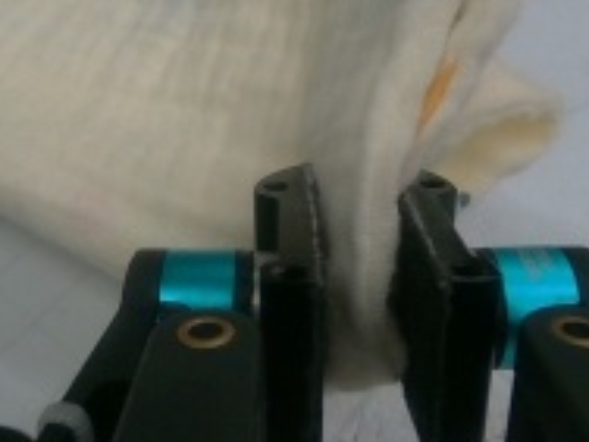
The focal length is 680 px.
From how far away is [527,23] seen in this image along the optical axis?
9.35 inches

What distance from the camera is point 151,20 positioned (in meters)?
0.21

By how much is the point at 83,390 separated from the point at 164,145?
11.6 centimetres

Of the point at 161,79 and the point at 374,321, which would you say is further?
the point at 161,79

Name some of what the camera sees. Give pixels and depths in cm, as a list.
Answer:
- gathered fabric (361, 202): 9.9 cm

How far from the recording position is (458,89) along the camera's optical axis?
0.13 meters

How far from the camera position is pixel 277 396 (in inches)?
3.19

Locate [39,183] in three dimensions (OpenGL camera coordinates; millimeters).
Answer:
(-65, 10, -171)

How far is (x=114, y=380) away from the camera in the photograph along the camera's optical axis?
7.0 cm

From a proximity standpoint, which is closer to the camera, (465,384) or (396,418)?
(465,384)

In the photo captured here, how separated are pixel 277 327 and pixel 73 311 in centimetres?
11.1

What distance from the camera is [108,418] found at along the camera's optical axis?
0.227 ft

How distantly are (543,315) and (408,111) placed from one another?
0.05m

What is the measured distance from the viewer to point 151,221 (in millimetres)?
166

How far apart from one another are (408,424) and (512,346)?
8.2cm

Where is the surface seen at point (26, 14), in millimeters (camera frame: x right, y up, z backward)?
(-84, 65, -210)

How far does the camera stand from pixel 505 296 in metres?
0.08

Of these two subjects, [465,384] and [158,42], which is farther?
[158,42]
